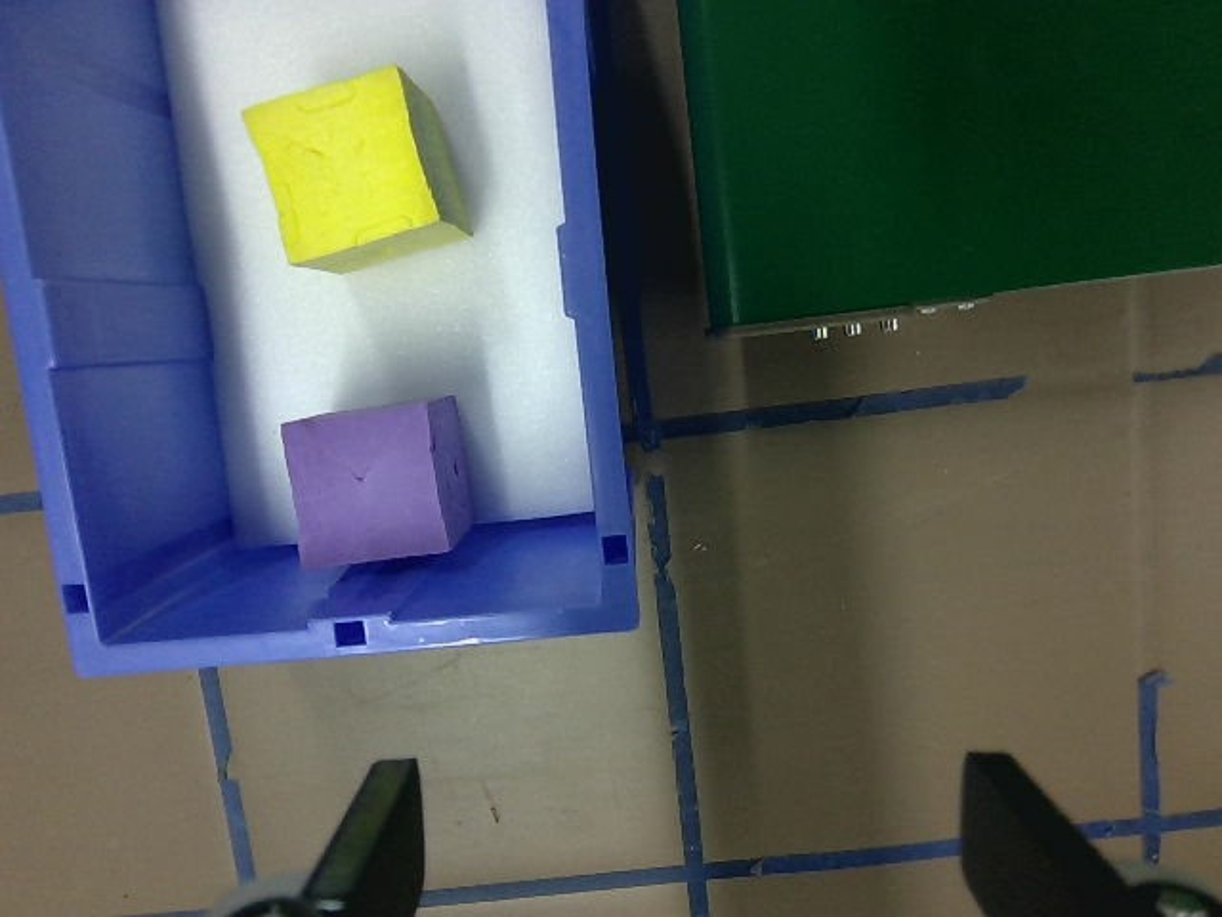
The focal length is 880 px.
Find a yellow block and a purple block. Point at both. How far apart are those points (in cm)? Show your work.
Yellow block: pixel (354, 169), depth ≈ 32.8 cm
Purple block: pixel (379, 484), depth ≈ 34.7 cm
Difference in the image plane ≈ 11.8 cm
Depth difference = 34.7 - 32.8 = 1.9 cm
Total distance = √(difference in the image plane² + depth difference²) = √(11.8² + 1.9²) = 12.0 cm
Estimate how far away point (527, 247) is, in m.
0.391
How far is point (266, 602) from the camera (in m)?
0.347
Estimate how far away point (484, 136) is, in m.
0.384
